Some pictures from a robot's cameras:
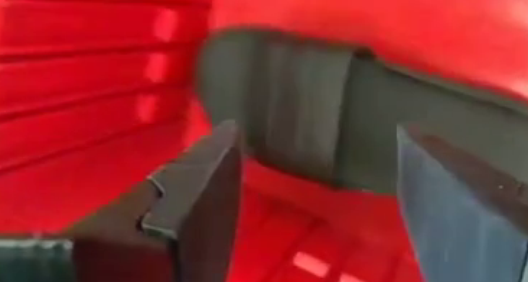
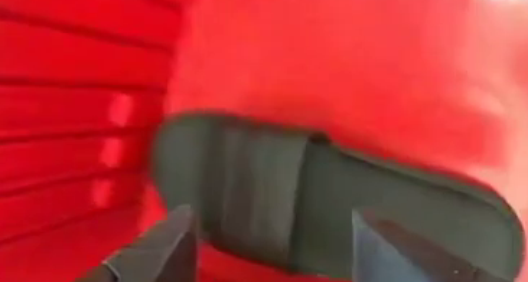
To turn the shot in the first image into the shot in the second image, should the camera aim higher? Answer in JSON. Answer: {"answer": "yes"}
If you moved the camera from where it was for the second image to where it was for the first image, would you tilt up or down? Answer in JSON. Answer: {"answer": "down"}
